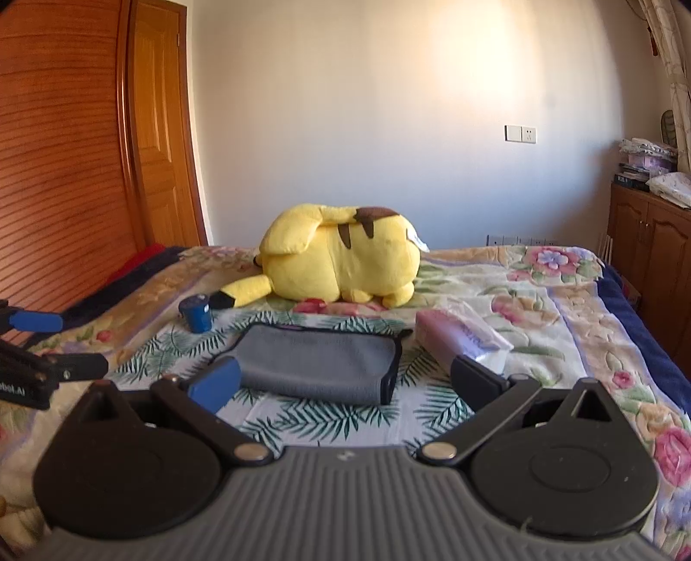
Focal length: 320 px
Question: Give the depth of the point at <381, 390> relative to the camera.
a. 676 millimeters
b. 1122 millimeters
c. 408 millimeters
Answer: c

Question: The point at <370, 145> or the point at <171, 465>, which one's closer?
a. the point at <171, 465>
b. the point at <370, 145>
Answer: a

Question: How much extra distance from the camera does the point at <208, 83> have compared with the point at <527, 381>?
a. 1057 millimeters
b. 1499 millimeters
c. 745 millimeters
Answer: b

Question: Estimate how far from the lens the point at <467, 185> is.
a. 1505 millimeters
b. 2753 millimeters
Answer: a

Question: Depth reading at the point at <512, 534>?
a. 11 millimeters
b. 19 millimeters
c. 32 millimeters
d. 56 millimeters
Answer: c

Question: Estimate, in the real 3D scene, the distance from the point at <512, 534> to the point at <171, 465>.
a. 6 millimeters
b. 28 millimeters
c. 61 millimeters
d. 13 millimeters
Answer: c

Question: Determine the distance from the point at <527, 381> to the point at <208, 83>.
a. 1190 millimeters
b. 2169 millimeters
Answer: b

